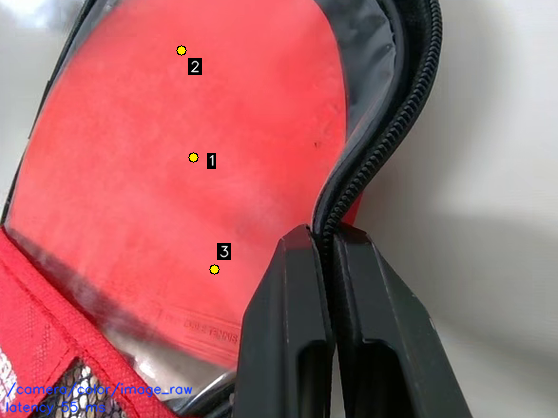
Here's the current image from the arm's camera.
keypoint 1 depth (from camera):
5.0 inches
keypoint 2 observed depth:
5.5 inches
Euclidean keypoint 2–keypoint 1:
1.8 inches
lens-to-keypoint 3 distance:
4.5 inches
